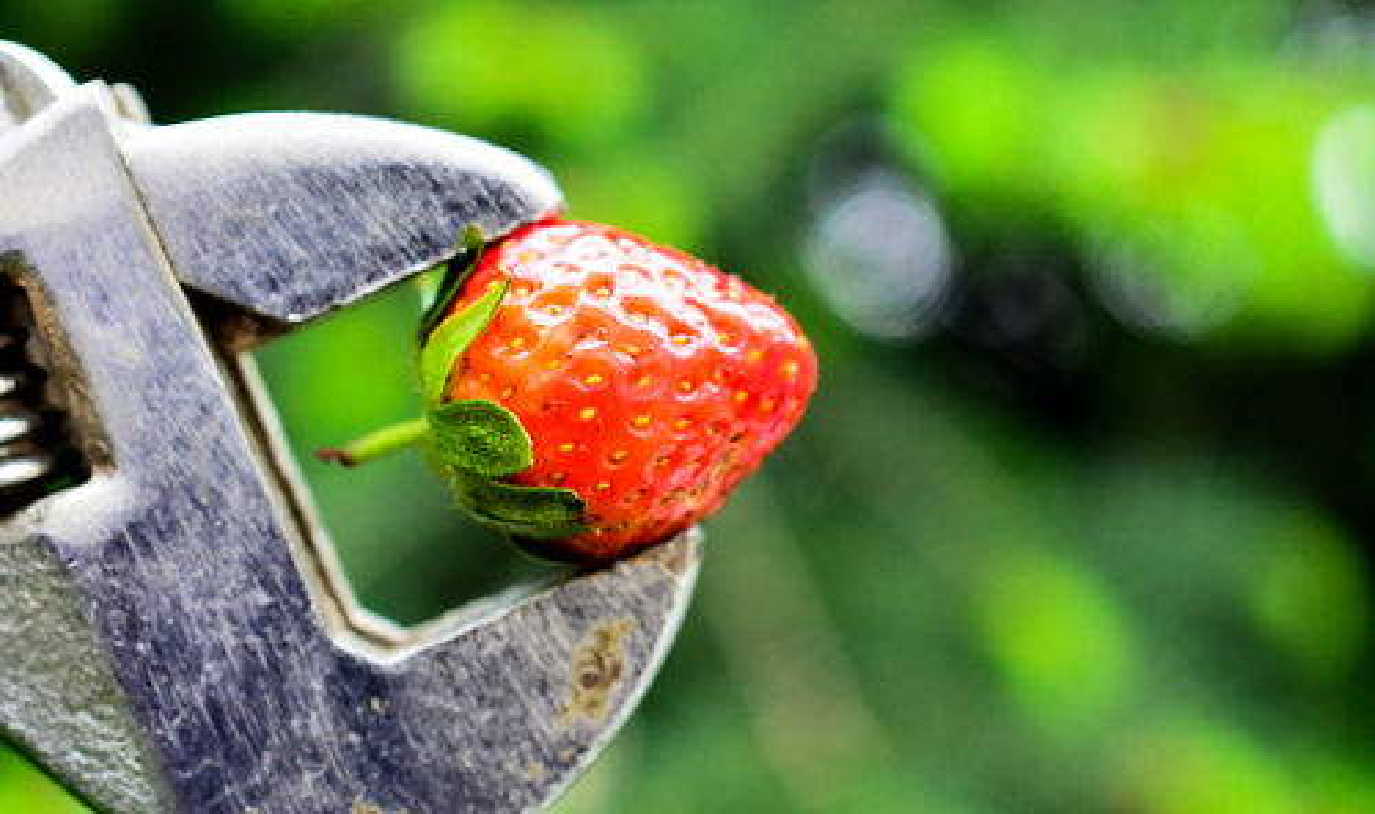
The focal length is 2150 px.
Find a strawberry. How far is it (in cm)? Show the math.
Location: (600, 386)
Edge pixels: (342, 452), (815, 375)
Size in the image = sqrt((815 - 342)**2 + (452 - 375)**2) = 479 px
True size ~ 4.3 cm
Distance = focal length * true size / size in the image = 2150 * 4.3 / 479 = 19.3 cm
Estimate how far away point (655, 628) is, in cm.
19.9
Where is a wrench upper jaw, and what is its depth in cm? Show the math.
Location: (320, 207)
Edge pixels: (149, 213), (556, 196)
Size in the image = sqrt((556 - 149)**2 + (213 - 196)**2) = 407 px
True size ~ 3.6 cm
Distance = focal length * true size / size in the image = 2150 * 3.6 / 407 = 19.0 cm
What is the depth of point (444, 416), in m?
0.19
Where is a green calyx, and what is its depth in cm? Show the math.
Location: (471, 422)
Edge pixels: (430, 292), (518, 543)
Size in the image = sqrt((518 - 430)**2 + (543 - 292)**2) = 266 px
True size ~ 2.4 cm
Distance = focal length * true size / size in the image = 2150 * 2.4 / 266 = 19.4 cm
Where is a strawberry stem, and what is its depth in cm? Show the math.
Location: (378, 444)
Edge pixels: (317, 457), (427, 427)
Size in the image = sqrt((427 - 317)**2 + (457 - 427)**2) = 114 px
True size ~ 1.1 cm
Distance = focal length * true size / size in the image = 2150 * 1.1 / 114 = 20.7 cm
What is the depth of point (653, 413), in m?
0.19
